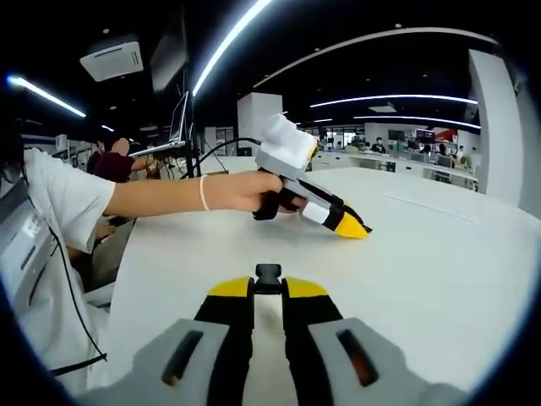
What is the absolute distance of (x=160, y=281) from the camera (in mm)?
159

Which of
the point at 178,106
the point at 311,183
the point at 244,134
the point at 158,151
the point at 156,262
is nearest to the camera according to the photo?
the point at 156,262

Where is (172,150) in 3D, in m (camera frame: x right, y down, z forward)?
(-0.455, -0.236, 0.711)

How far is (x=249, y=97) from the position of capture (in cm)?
469.8

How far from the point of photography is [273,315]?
126mm

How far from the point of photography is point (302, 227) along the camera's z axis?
28.3cm

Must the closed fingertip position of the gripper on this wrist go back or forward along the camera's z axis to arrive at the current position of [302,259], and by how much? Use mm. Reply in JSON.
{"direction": "forward", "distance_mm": 74}

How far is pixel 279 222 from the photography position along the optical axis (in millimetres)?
310

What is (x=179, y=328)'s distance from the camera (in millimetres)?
51

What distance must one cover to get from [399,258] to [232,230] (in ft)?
0.826

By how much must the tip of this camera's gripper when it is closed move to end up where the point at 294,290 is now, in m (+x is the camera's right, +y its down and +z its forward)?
(0.002, -0.005, -0.036)

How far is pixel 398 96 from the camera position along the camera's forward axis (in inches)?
130.19

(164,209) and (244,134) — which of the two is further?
(244,134)

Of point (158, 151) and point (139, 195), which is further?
point (158, 151)

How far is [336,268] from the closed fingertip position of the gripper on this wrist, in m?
0.081

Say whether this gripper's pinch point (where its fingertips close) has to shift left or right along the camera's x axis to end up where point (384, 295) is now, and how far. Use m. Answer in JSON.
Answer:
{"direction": "right", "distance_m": 0.096}

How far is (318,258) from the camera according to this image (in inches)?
7.87

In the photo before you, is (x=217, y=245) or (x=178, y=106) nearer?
(x=217, y=245)

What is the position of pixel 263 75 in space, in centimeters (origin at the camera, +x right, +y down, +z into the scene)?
(-17.5, -313.4, 361.1)

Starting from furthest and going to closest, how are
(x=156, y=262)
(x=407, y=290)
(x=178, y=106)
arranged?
(x=178, y=106), (x=156, y=262), (x=407, y=290)

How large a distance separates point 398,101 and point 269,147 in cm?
615.7

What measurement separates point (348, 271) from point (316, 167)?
316.7 cm

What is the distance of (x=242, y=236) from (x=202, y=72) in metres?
4.173

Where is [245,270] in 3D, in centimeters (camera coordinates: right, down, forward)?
(-2.8, 7.6, 18.7)

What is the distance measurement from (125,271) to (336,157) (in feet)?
10.127

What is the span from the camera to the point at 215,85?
156.93 inches

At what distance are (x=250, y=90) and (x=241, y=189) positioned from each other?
17.797ft
